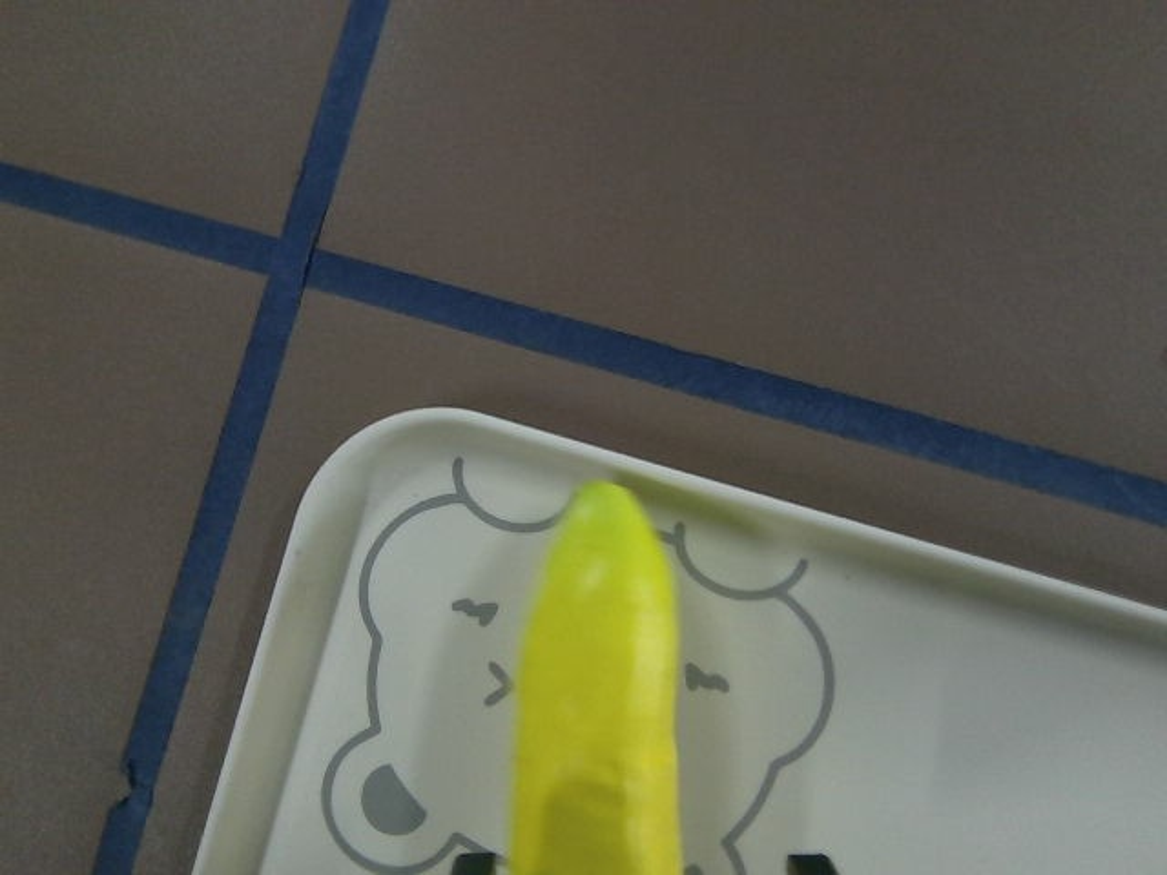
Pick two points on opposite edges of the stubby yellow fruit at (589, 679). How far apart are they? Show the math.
True size ≈ 3.1 cm
Edge pixels: (518, 679), (675, 679)
Size in pixels = 675 − 518 = 157 px
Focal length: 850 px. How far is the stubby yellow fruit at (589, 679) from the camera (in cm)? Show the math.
Depth = focal length × true size / size in pixels = 850 × 3.1 / 157 = 16.8 cm
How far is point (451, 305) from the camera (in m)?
0.207
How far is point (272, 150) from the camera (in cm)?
21.2
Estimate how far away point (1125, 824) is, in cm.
18.6
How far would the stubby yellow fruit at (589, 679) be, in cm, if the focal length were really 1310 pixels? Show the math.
Depth = focal length × true size / size in pixels = 1310 × 3.1 / 157 = 25.9 cm
